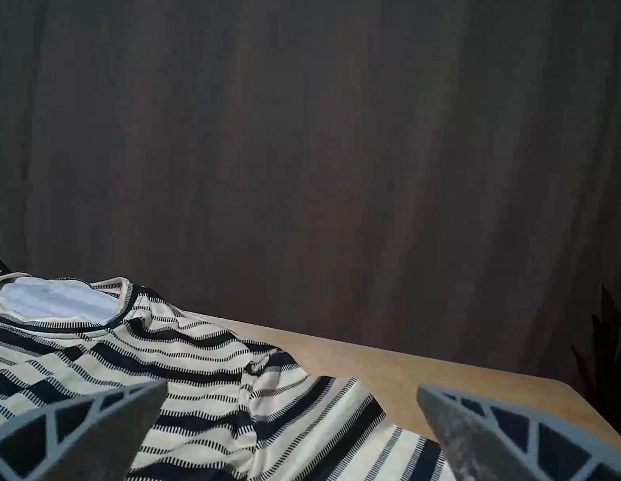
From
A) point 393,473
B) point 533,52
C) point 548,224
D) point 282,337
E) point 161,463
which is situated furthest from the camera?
point 548,224

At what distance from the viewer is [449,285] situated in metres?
1.006

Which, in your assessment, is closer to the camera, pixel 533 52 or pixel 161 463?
pixel 161 463

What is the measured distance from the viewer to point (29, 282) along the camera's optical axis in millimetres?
370

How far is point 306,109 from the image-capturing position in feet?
3.053

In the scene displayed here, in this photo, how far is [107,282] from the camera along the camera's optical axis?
1.352 feet

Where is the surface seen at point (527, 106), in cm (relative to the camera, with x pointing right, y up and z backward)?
(52.4, 33.0, -91.3)

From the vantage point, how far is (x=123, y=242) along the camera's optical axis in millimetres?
983

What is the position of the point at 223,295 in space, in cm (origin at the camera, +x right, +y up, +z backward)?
(-23.5, -14.7, -102.8)

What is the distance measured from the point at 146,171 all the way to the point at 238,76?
325 mm

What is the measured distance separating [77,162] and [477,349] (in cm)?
118.2

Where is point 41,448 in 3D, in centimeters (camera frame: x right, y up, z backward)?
(-5.4, -4.1, -6.6)

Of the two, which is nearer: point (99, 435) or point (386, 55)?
point (99, 435)

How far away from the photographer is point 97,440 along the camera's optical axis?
71mm

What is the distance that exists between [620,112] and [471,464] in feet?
3.925

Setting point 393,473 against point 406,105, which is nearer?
point 393,473

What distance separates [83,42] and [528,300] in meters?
1.321

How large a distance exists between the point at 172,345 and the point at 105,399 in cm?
25.8

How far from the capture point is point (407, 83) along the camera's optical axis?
90.7cm

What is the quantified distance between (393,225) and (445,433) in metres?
0.905

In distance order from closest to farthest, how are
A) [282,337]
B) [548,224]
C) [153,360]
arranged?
[153,360] < [282,337] < [548,224]

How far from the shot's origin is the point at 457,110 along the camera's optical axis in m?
0.917

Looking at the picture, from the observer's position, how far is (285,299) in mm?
1031
